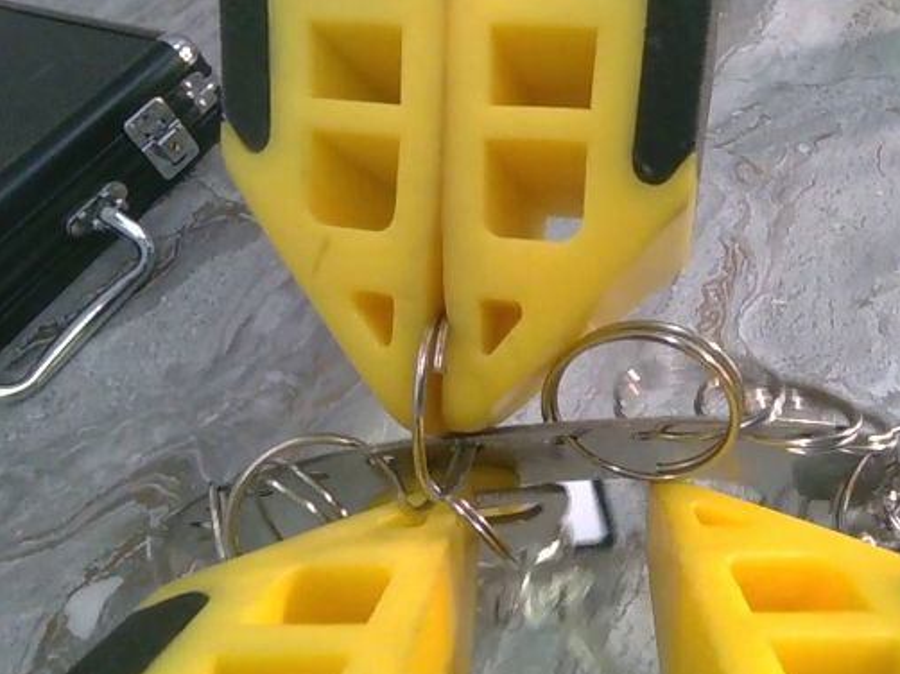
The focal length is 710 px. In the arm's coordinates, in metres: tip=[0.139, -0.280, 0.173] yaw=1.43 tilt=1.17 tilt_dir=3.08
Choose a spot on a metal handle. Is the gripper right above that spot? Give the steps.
Metal handle: pixel (104, 216)
Where the gripper would land: (560, 522)
Error right in the image ≈ -0.255 m
Error up in the image ≈ 0.213 m
Image right, in the arm's axes = (cos(yaw), sin(yaw)) = (cos(1.43), sin(1.43)) = (0.140, 0.990)
Image up, in the arm's axes = (-sin(yaw), cos(yaw)) = (-0.990, 0.140)
Move = error right * image right + error up * image up = -0.255 * (0.140, 0.990) + 0.213 * (-0.990, 0.140) = (-0.247, -0.223) m
Goal = tip + move = (0.139, -0.280) + (-0.247, -0.223) = (-0.108, -0.503) m
Distance to move = sqrt((-0.247)^2 + (-0.223)^2) = 0.333 m
Lined up (within 0.02 m)? 0.333 >= 0.02, so no
